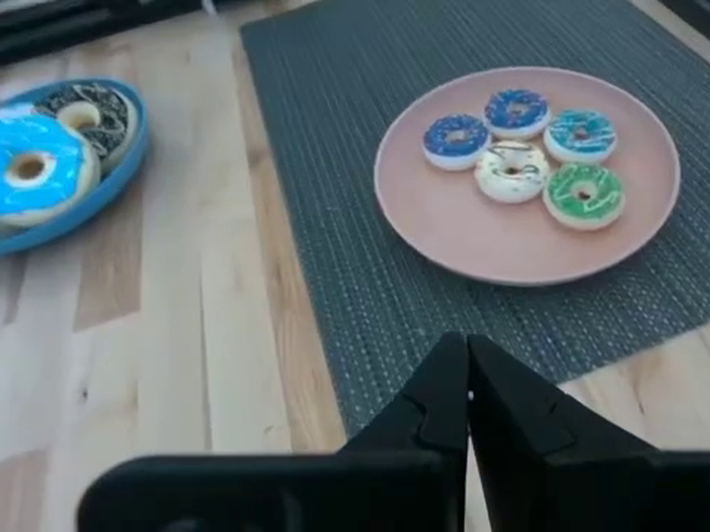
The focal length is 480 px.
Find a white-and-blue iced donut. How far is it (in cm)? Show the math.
Pixel: (580, 138)
Endpoints: (543, 136), (616, 136)
Size in the image = 616 - 543 = 73 px
Actual size ≈ 4.8 cm
Depth = focal length × actual size / size in the image = 480 × 4.8 / 73 = 31.6 cm
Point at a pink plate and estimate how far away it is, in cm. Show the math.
Pixel: (500, 243)
Endpoints: (374, 175), (679, 175)
Size in the image = 679 - 374 = 305 px
Actual size ≈ 19.4 cm
Depth = focal length × actual size / size in the image = 480 × 19.4 / 305 = 30.5 cm
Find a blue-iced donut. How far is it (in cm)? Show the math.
Pixel: (516, 113)
Endpoints: (485, 114), (549, 114)
Size in the image = 549 - 485 = 64 px
Actual size ≈ 4.6 cm
Depth = focal length × actual size / size in the image = 480 × 4.6 / 64 = 34.5 cm
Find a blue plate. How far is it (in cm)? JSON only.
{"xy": [48, 231], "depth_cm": 34.5}
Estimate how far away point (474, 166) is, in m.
0.344
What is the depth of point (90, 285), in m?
0.342
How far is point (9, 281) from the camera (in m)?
0.355
